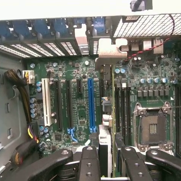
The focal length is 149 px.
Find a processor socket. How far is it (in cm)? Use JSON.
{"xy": [152, 128], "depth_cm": 28.4}
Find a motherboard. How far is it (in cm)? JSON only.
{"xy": [71, 71], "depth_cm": 27.5}
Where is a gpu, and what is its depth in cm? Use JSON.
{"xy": [106, 149], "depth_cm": 12.4}
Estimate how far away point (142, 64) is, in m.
0.28
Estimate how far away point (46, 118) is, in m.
0.27
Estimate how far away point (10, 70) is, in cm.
20.9
